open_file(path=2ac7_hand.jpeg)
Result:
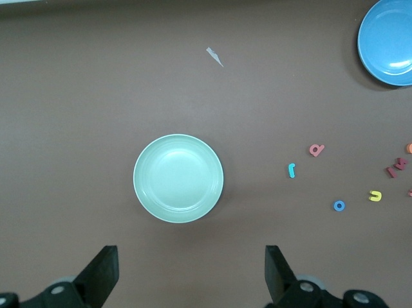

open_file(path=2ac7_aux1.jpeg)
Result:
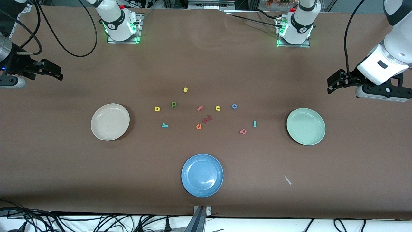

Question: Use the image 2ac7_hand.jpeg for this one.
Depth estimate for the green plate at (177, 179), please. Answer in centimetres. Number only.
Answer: 56.5

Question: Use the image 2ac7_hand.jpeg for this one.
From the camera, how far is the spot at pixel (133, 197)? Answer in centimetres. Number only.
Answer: 57.3

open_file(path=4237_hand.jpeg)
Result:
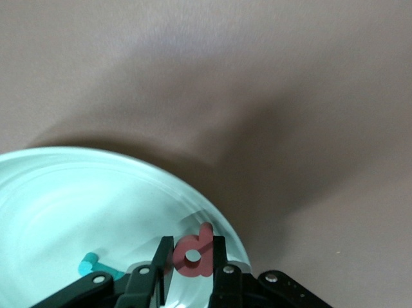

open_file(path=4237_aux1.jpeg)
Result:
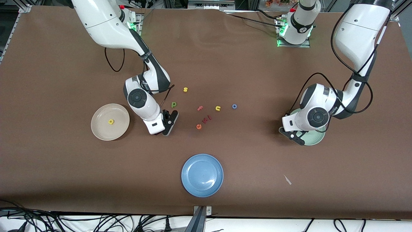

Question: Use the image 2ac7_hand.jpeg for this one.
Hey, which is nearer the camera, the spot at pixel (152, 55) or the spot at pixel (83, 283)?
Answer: spot at pixel (83, 283)

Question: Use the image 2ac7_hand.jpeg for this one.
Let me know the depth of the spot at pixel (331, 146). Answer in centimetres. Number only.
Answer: 57.1

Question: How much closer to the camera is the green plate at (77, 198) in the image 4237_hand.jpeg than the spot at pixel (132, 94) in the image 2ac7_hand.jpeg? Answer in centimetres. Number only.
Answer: 41.4

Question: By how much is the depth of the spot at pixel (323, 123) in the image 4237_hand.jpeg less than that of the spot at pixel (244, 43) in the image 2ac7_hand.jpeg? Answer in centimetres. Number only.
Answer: 41.6

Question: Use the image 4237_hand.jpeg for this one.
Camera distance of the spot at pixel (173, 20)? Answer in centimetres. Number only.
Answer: 12.4

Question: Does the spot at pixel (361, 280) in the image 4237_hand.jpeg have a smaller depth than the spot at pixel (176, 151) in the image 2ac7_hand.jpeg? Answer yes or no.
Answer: Yes

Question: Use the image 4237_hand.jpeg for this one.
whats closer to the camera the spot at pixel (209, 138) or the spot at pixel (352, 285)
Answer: spot at pixel (209, 138)

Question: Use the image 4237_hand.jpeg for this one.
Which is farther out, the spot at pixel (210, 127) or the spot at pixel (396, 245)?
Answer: spot at pixel (396, 245)

